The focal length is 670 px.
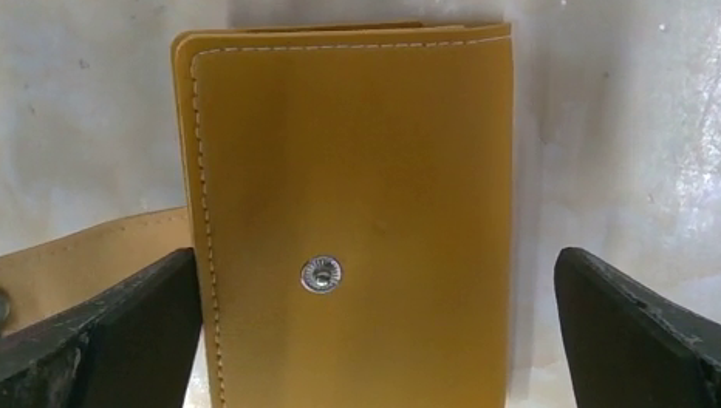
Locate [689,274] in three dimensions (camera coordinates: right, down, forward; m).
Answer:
(0.082, 0.018, 0.163)

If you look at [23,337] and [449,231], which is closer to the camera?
[23,337]

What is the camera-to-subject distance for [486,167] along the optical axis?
0.476 ft

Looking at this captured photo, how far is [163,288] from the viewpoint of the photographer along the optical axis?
0.402ft

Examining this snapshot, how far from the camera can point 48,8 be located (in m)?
0.181

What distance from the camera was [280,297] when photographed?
145 millimetres

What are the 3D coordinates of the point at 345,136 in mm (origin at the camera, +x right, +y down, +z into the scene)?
(-3, -14, 135)

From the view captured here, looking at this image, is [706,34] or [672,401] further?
[706,34]

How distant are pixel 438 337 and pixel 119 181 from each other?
0.101 meters

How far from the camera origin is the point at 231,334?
0.147 m

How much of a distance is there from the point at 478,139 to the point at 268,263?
0.169 feet

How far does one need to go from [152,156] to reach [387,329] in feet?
0.278

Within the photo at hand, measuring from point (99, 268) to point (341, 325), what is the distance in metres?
0.057

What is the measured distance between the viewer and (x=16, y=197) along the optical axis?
0.669ft

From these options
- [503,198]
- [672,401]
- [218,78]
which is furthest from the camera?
[503,198]

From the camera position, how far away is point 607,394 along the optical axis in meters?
0.114

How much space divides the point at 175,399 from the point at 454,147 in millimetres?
74

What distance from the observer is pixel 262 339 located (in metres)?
0.148

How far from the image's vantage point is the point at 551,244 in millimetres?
169

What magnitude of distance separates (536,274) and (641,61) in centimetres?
5.9

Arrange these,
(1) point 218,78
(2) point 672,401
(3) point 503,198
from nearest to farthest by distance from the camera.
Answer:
(2) point 672,401
(1) point 218,78
(3) point 503,198

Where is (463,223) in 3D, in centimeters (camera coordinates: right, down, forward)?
(2.3, 0.4, 14.7)

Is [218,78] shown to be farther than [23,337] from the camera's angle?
Yes
